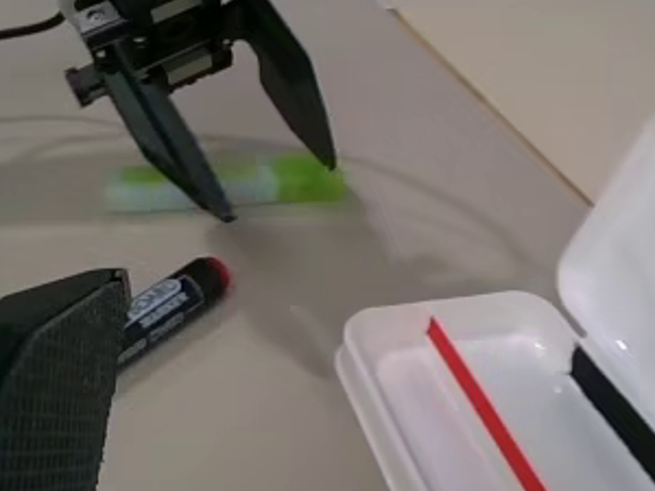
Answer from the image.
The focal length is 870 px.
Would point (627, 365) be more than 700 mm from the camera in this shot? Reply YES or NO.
NO
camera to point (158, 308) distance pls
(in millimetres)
Roughly 334 mm
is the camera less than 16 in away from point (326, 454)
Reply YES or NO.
YES
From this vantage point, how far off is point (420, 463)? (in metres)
Roughly 0.293 m
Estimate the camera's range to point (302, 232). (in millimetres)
Roughly 406 mm
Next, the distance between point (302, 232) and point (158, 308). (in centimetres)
Roughly 9.4 cm
